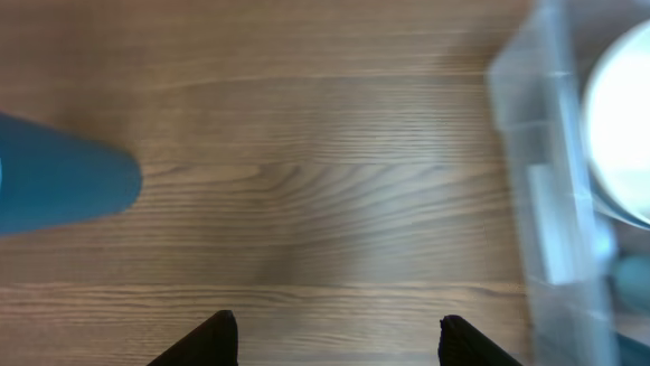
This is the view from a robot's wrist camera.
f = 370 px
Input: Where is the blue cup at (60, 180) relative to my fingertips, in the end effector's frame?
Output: 7.7 inches to the left, 1.1 inches down and 6.3 inches forward
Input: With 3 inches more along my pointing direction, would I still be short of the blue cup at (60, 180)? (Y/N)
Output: Y
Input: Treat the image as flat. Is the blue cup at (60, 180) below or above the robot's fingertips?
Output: above
